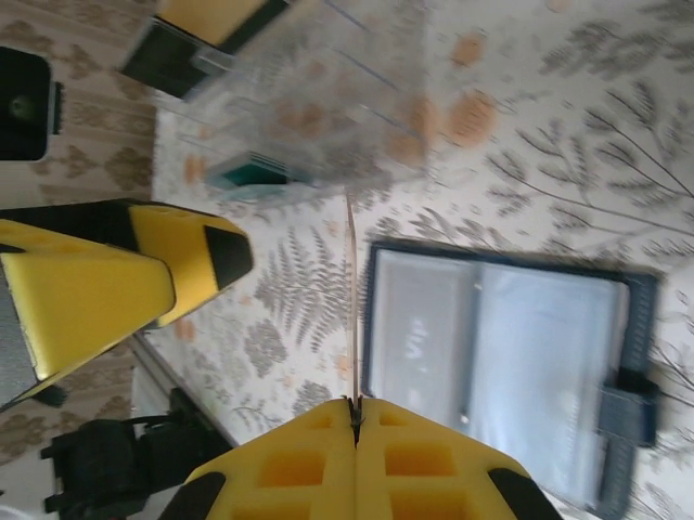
### In terms of distance to the camera, which is greater: pixel (402,195) or pixel (671,142)?
Pixel (402,195).

### Relative to the camera, is pixel (82,281) nearer than pixel (478,377)?
Yes.

### depth of pixel (211,150)
47.6cm.

### Could you estimate how far pixel (146,129) is from the camera?
67.8cm.

